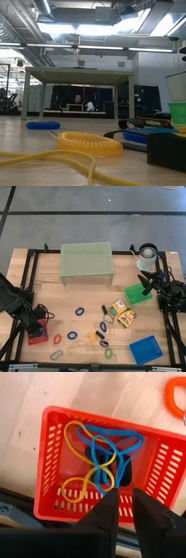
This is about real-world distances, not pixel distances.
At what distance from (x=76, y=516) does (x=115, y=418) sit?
12.4 cm

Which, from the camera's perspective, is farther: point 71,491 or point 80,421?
point 71,491

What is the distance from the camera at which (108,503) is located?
80 millimetres

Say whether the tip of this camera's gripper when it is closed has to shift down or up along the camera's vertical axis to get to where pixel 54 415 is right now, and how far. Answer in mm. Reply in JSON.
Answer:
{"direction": "up", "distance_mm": 64}

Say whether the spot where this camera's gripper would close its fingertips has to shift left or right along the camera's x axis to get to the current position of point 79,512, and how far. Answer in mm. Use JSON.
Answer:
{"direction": "left", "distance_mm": 35}

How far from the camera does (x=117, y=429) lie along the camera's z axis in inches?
7.61

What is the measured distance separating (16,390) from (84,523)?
0.581 ft

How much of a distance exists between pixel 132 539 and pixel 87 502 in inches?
4.47

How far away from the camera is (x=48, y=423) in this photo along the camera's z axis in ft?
0.489

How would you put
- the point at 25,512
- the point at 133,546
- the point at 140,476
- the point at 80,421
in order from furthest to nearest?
the point at 133,546 > the point at 140,476 > the point at 25,512 > the point at 80,421

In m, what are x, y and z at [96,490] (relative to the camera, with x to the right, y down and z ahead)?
(0.005, 0.035, 0.227)

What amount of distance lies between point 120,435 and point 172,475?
0.079 metres

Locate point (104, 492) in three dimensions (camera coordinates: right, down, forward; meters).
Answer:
(0.015, 0.035, 0.214)

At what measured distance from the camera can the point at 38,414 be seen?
196mm

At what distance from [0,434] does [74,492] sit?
0.109 m

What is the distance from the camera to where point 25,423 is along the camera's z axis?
0.198m

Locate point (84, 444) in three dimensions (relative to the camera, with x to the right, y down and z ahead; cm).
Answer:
(-0.9, -2.5, 21.1)

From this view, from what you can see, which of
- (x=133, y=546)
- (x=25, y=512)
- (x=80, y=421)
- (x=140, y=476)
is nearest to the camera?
(x=80, y=421)

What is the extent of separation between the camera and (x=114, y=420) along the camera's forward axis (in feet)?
0.492

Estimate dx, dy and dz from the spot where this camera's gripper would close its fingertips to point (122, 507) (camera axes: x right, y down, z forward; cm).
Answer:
(1.8, 3.5, 10.8)

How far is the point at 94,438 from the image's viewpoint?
7.19 inches

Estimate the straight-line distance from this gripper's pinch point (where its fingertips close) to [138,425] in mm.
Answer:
75

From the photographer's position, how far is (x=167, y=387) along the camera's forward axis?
0.192 metres

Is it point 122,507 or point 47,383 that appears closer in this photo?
point 47,383

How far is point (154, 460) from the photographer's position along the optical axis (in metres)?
0.220

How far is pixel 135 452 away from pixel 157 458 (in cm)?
3.1

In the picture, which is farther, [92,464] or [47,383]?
[92,464]
